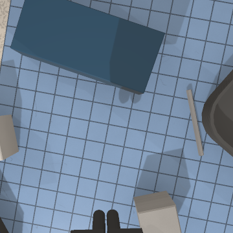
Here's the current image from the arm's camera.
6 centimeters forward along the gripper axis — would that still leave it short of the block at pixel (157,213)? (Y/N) N.
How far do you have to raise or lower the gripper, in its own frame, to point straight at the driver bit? Up: 6.4 centimeters.
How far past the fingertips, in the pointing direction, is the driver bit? 5.5 centimeters.
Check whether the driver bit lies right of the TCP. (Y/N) Y.
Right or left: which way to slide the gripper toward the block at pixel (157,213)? Right.
